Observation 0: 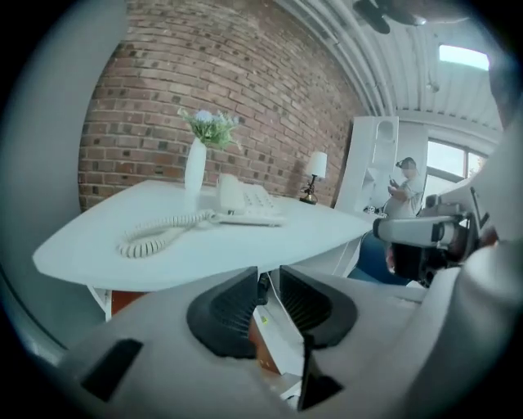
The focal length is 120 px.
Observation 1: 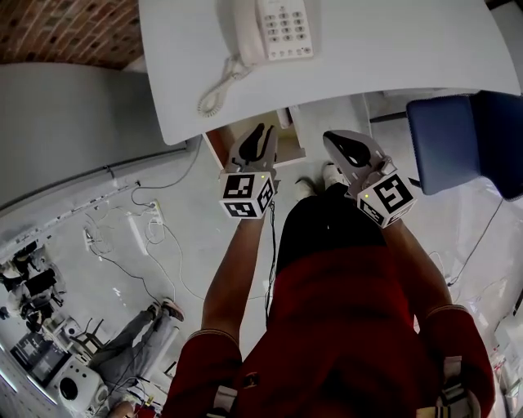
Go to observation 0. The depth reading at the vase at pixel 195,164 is 0.418 meters.
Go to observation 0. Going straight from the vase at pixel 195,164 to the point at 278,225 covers 0.384 meters.
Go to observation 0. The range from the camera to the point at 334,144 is 1.137 meters.
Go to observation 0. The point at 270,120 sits 0.700 meters from the camera.
